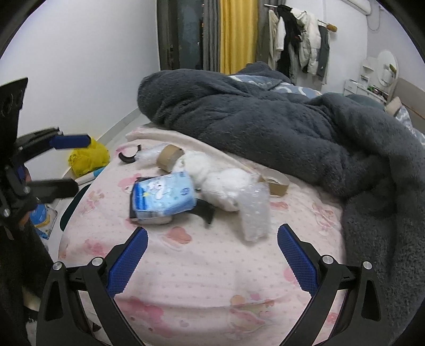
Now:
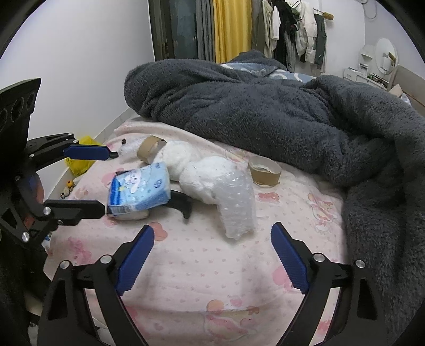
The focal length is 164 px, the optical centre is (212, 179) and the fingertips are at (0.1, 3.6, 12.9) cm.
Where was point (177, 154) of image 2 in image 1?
[198, 164]
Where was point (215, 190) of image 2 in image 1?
[238, 199]
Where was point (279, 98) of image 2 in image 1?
[288, 115]
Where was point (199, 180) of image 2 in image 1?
[223, 189]
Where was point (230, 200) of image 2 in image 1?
[252, 208]
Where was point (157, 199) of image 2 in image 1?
[184, 205]
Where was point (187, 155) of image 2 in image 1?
[207, 165]
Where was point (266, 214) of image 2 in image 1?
[277, 221]
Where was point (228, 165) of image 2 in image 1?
[247, 177]
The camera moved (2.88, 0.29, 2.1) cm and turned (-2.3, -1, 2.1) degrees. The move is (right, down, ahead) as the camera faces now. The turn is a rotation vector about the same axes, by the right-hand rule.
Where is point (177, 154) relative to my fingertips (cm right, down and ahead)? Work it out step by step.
In image 1: (198, 164)
Lens distortion: small
Corrected for the turn = (198, 164) rotated by (2.3, 1, -2.1) degrees = (200, 158)
Parallax in x = 200 - 177 = 23 px
Pixels from centre = 200 - 212 = -12 px
Depth = (focal length * move right - pixels from centre * move ahead) / parallax = (164 * 2.88 - (-12) * 2.1) / 23 = (472.32 - (-25.2)) / 23 = 497.52 / 23 = 21.6 cm
Right of the camera = (x - centre x) * depth / focal length = (177 - 212) * 21.6 / 164 = -4.6 cm
Down from the camera = (y - centre y) * depth / focal length = (154 - 179) * 21.6 / 164 = -3.3 cm
From the fingertips = (right, down, depth) - fingertips = (-4.6, -3.3, 21.6) - (0.1, 3.6, 12.9) = (-4.7, -6.9, 8.7) cm
Between the fingers? no
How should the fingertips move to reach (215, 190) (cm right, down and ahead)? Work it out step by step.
In image 1: (238, 199)
Lens distortion: small
Corrected for the turn = (238, 199) rotated by (2.3, 1, -2.1) degrees = (241, 191)
Parallax in x = 241 - 215 = 26 px
Pixels from centre = 241 - 212 = 29 px
Depth = (focal length * move right - pixels from centre * move ahead) / parallax = (164 * 2.88 - 29 * 2.1) / 26 = (472.32 - 60.9) / 26 = 411.42 / 26 = 15.8 cm
Right of the camera = (x - centre x) * depth / focal length = (215 - 212) * 15.8 / 164 = 0.3 cm
Down from the camera = (y - centre y) * depth / focal length = (190 - 179) * 15.8 / 164 = 1.1 cm
From the fingertips = (right, down, depth) - fingertips = (0.3, 1.1, 15.8) - (0.1, 3.6, 12.9) = (0.2, -2.5, 2.9) cm
Between the fingers? no
